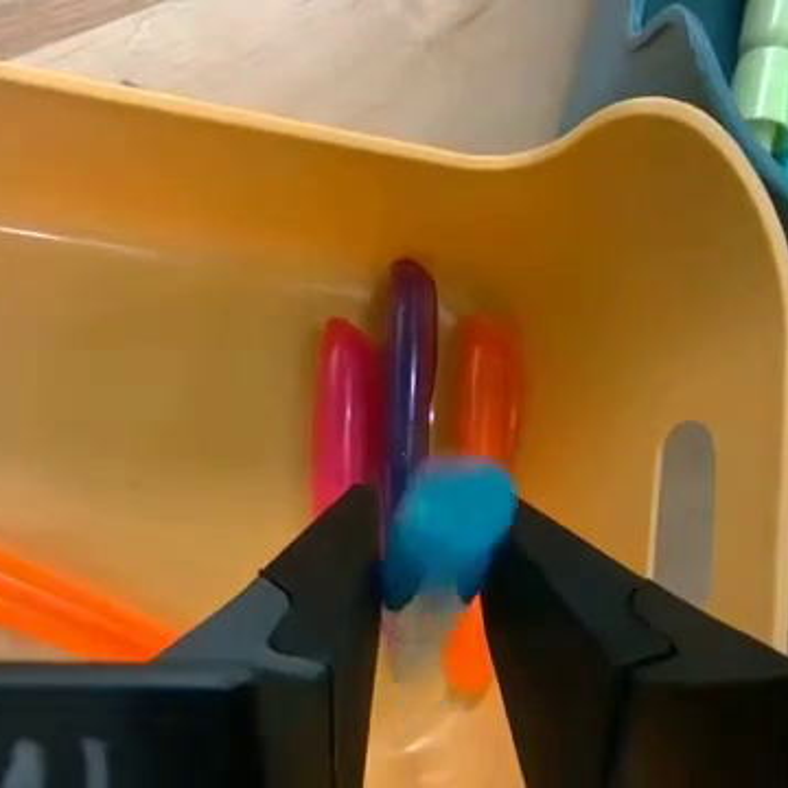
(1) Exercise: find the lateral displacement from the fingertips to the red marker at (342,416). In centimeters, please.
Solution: left by 2 centimeters
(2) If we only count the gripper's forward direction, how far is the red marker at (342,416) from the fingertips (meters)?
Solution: about 0.05 meters
